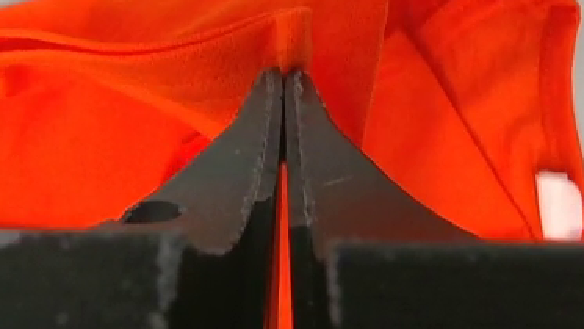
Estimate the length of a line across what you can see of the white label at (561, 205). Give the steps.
True size ≈ 1.8 cm
Opposite edges: (540, 207), (583, 203)
Size in the image = √((583 − 540)² + (207 − 203)²) = 43 px
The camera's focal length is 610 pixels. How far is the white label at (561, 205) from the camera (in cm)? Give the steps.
Depth = focal length × true size / size in the image = 610 × 1.8 / 43 = 25.5 cm
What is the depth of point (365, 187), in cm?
8.6
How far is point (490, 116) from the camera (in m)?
0.265
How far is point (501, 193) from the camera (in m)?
0.265
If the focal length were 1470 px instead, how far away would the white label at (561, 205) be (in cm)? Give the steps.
Depth = focal length × true size / size in the image = 1470 × 1.8 / 43 = 61.5 cm
